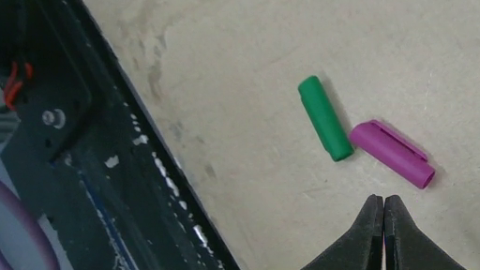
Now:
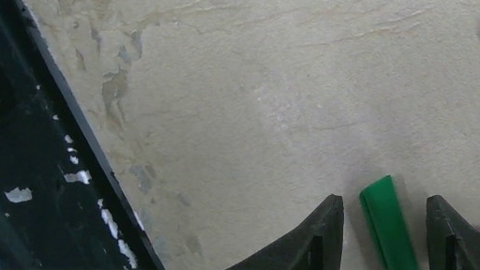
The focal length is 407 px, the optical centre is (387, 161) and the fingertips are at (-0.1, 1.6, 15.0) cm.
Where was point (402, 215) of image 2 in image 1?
[331, 106]
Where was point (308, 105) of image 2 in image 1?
[263, 46]
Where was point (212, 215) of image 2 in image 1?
[217, 145]
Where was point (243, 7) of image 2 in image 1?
out of view
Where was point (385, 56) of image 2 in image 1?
out of view
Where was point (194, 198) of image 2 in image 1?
[206, 136]
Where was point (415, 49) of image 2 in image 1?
out of view
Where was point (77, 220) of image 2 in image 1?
[143, 170]
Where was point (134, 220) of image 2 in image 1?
[174, 163]
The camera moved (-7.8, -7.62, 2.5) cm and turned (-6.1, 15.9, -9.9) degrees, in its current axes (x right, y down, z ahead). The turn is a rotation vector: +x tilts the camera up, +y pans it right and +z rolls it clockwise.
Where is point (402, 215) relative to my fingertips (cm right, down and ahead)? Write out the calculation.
In image 1: (331, 106)
Lens distortion: small
With the camera's turn undone = (331, 106) rotated by (6.1, -15.9, 9.9) degrees = (222, 35)
Parallax in x = 222 - 402 = -180 px
Pixels from centre = 222 - 387 = -165 px
Depth = (focal length * move right - pixels from centre * move ahead) / parallax = (407 * (-7.8) - (-165) * 2.5) / (-180) = (-3174.6 - (-412.5)) / (-180) = -2762.1 / (-180) = 15.3 cm
Right of the camera = (x - centre x) * depth / focal length = (402 - 387) * 15.3 / 407 = 0.6 cm
Down from the camera = (y - centre y) * depth / focal length = (215 - 161) * 15.3 / 407 = 2.0 cm
From the fingertips = (right, down, depth) - fingertips = (0.6, 2.0, 15.3) - (-0.1, 1.6, 15.0) = (0.7, 0.4, 0.3) cm
Would the fingertips close on that exact spot? yes
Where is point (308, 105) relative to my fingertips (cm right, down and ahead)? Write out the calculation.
In image 1: (263, 46)
Lens distortion: small
With the camera's turn undone = (263, 46) rotated by (6.1, -15.9, 9.9) degrees = (147, -56)
Parallax in x = 147 - 308 = -161 px
Pixels from centre = 147 - 387 = -240 px
Depth = (focal length * move right - pixels from centre * move ahead) / parallax = (407 * (-7.8) - (-240) * 2.5) / (-161) = (-3174.6 - (-600)) / (-161) = -2574.6 / (-161) = 16.0 cm
Right of the camera = (x - centre x) * depth / focal length = (308 - 387) * 16.0 / 407 = -3.1 cm
Down from the camera = (y - centre y) * depth / focal length = (105 - 161) * 16.0 / 407 = -2.2 cm
From the fingertips = (right, down, depth) - fingertips = (-3.1, -2.2, 16.0) - (-0.1, 1.6, 15.0) = (-3.0, -3.8, 1.0) cm
Would the fingertips close on that exact spot? no
